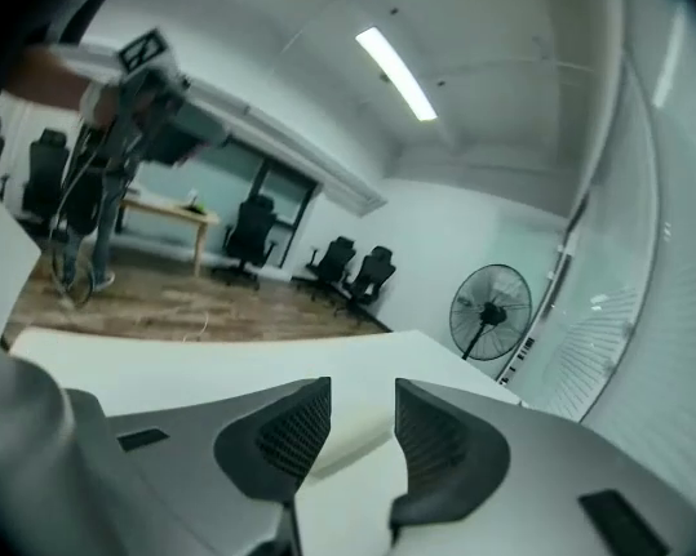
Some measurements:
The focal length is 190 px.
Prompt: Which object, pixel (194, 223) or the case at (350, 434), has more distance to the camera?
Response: Pixel (194, 223) is the more distant one.

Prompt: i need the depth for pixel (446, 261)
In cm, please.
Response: It's roughly 238.6 centimeters from the lens.

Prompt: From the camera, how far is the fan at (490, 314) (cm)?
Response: The fan at (490, 314) sits about 124.0 centimeters away.

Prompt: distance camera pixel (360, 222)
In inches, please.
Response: 139.6 inches, roughly.

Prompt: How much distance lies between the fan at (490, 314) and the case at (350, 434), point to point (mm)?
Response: They're about 1448 millimeters apart.

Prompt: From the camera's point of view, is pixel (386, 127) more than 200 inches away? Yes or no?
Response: No

